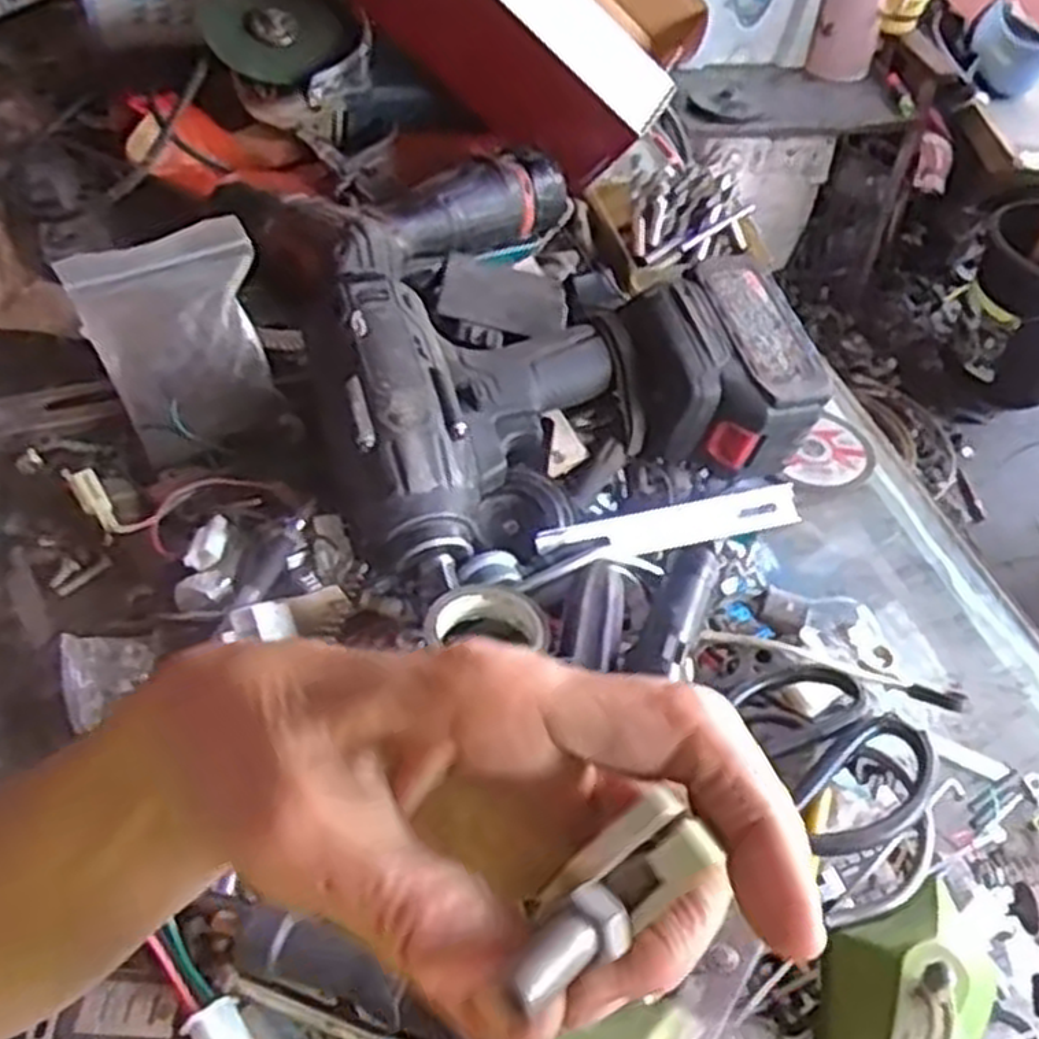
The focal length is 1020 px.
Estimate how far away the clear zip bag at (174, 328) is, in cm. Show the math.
Edges: (147, 243), (218, 451)
Real size ≈ 11.6 cm
Apparent size = sqrt((218 - 147)^2 + (451 - 243)^2) = 220 px
Distance = focal length * real size / apparent size = 1020 * 11.6 / 220 = 53.8 cm
